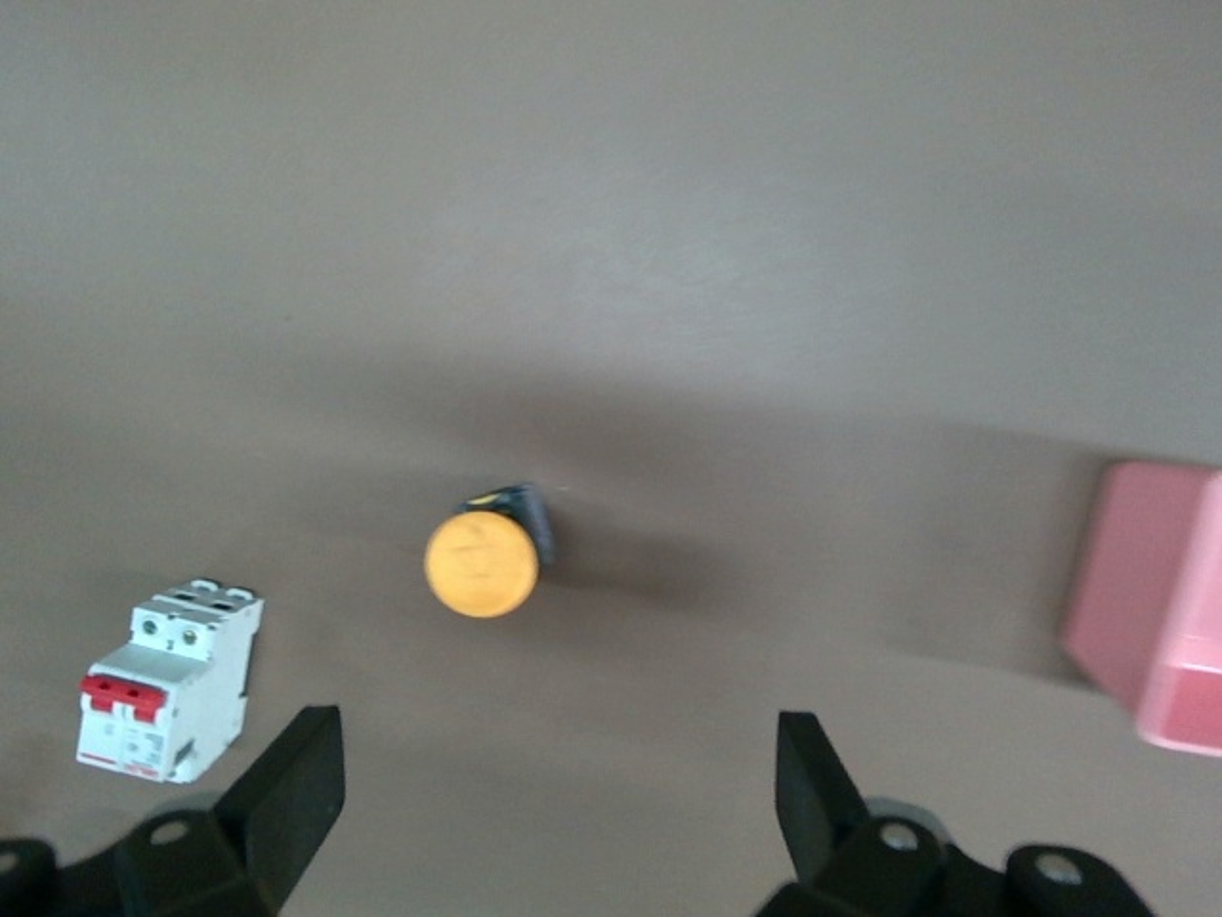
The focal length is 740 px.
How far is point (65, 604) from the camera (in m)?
0.354
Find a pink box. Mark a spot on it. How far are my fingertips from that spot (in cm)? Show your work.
Where the fingertips would meet: pixel (567, 730), depth ≈ 16.4 cm
Pink box: pixel (1156, 612), depth ≈ 29.2 cm
Forward = object depth - fingertip depth = 29.2 - 16.4 = 12.8 cm
Right of the fingertips ≈ 22.6 cm
Down from the fingertips ≈ 0.0 cm
Total distance = √(forward² + right² + down²) = √(12.8² + 22.6² + 0.0²) = 26.0 cm
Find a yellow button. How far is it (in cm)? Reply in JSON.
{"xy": [480, 562], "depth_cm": 26.5}
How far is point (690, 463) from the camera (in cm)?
33.7
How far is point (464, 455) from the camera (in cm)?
33.9
